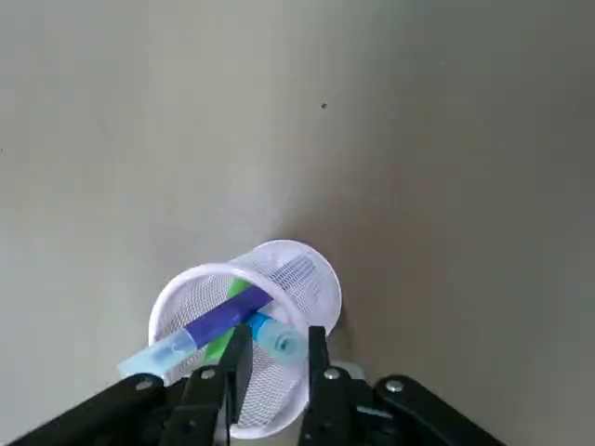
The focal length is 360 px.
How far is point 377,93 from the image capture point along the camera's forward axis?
23.1cm

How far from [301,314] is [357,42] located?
0.577 ft

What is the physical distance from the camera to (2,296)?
353 millimetres

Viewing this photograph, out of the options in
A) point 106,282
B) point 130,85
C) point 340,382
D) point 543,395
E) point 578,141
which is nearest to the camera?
point 340,382

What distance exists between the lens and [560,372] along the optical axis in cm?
22.5

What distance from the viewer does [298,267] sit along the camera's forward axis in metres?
0.213

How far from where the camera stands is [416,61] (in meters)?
0.222

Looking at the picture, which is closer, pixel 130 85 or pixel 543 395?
pixel 543 395

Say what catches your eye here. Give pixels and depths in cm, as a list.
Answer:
- purple pen [223,315]: 20.3 cm
- blue pen [277,340]: 16.6 cm

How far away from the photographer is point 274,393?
0.185 meters

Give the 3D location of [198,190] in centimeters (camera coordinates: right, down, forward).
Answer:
(-7.7, -2.9, 27.7)

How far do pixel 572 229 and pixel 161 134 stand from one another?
0.287 metres

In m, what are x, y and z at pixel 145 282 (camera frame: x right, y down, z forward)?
(-0.130, 0.045, 0.303)

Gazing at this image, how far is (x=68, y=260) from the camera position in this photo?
323 millimetres

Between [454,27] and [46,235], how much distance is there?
36.5cm

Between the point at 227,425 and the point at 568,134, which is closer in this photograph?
the point at 227,425

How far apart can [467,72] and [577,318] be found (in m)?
0.164

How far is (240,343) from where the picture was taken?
5.26 inches
